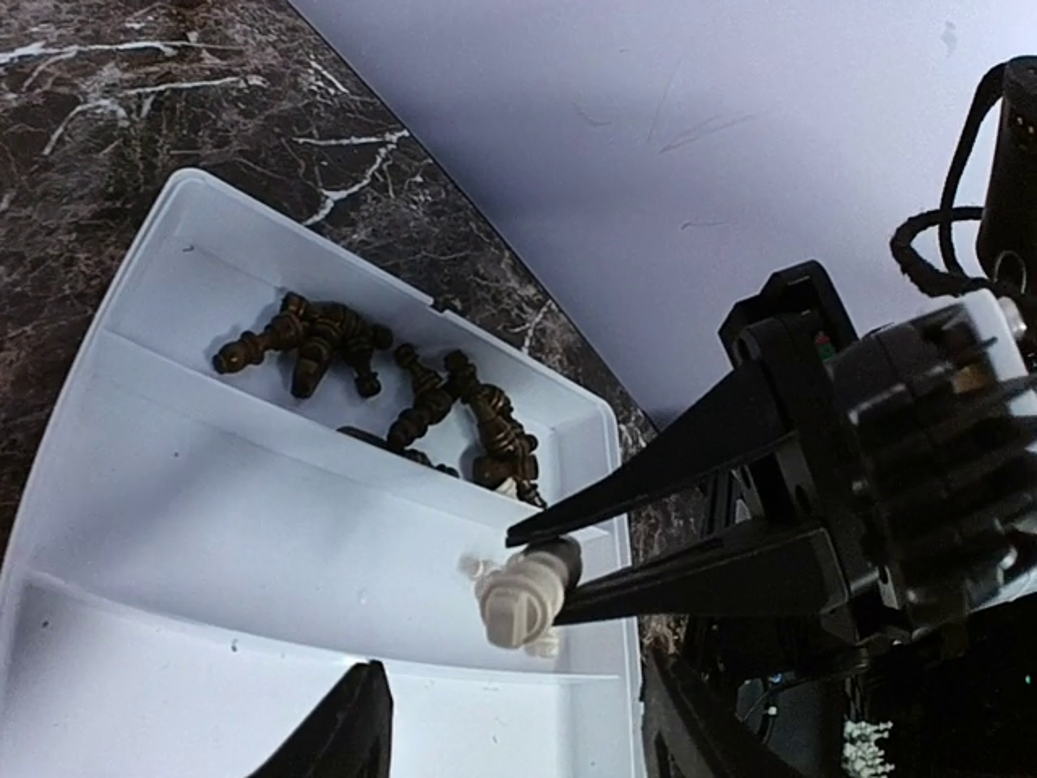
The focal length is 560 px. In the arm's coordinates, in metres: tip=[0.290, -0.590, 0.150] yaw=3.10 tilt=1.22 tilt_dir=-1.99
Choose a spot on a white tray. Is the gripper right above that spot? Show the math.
White tray: pixel (217, 551)
Where the gripper would land: (268, 698)
Offset right in the picture ≈ -0.029 m
Offset up in the picture ≈ 0.048 m
Picture right, in the arm's axes = (cos(yaw), sin(yaw)) = (cos(3.10), sin(3.10)) = (-0.999, 0.042)
Picture up, in the arm's axes = (-sin(yaw), cos(yaw)) = (-0.042, -0.999)
Move = offset right × picture right + offset up × picture up = -0.029 × (-0.999, 0.042) + 0.048 × (-0.042, -0.999) = (0.027, -0.049) m
New position = tip + move = (0.290, -0.590) + (0.027, -0.049) = (0.317, -0.639) m
Distance to move = √(0.027² + (-0.049)²) = 0.056 m
Lined up (within 0.02 m)? 0.056 ≥ 0.02, so no
